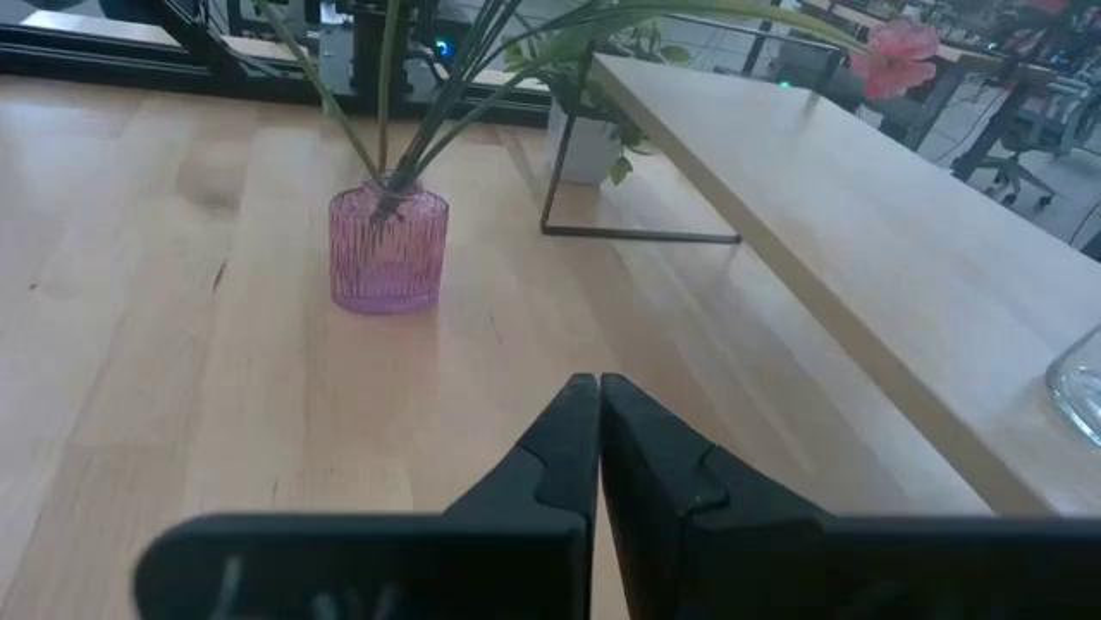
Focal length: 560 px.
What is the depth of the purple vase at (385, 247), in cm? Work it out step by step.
Actual span ≈ 6.3 cm
Edge pixels: (331, 247), (444, 247)
Span in the image = 444 − 331 = 113 px
Distance from the camera = focal length × actual span ÷ span in the image = 560 × 6.3 ÷ 113 = 31.2 cm
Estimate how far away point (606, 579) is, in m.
0.246
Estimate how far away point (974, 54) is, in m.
2.791
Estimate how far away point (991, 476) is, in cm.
14.4
